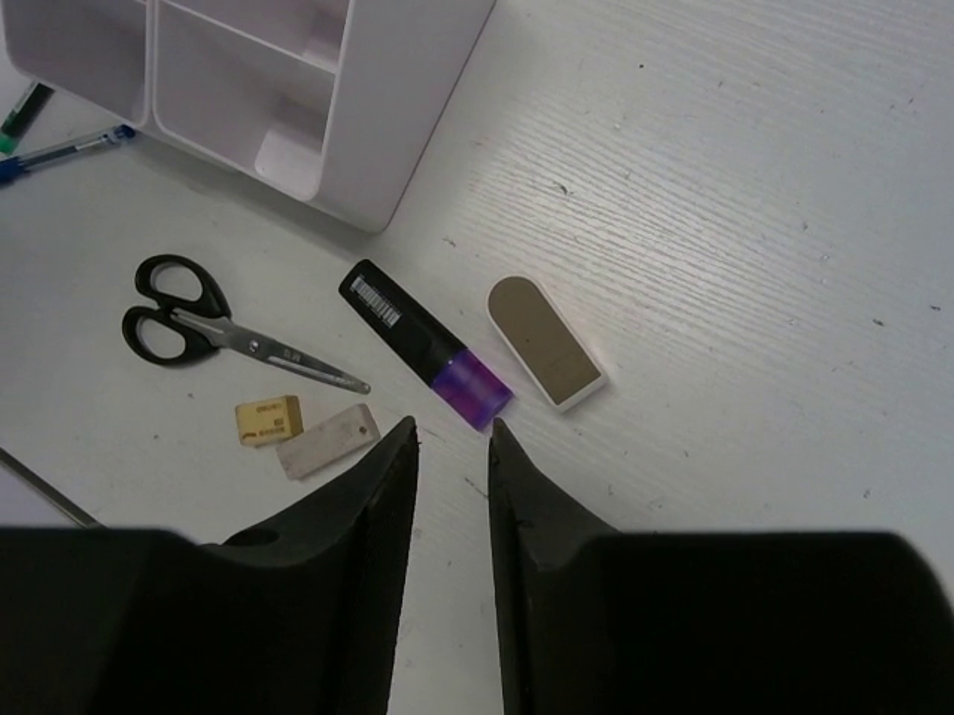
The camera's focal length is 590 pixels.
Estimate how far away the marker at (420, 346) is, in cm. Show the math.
Real size ≈ 2.6 cm
Edge pixels: (405, 361), (442, 325)
Size in the image = √((442 − 405)² + (361 − 325)²) = 52 px
Depth = focal length × real size / size in the image = 590 × 2.6 / 52 = 29.5 cm
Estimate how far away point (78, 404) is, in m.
0.361
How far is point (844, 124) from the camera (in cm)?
25.3
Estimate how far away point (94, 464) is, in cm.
35.7
